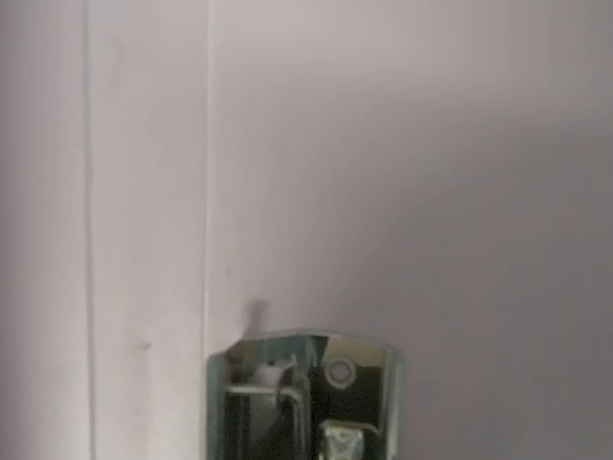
Input: From the camera's point of view, is the surface at x=210, y=113 more than 120 millimeters away? True or false?
Output: False.
Input: Along the viewing direction, how far away is the shiny metal clip at x=297, y=456? [mm] Leave out the unit.
Output: 88
Input: How far from the camera would you say the surface at x=571, y=28 is? [mm] Leave out the unit.
Output: 82
Input: How far apart, point to point, are the surface at x=295, y=381 and the shiny metal clip at x=297, y=456? [mm] Leave out the unit.
Output: 13
Input: Camera distance of the surface at x=179, y=230? [mm] Leave out the unit.
Output: 89
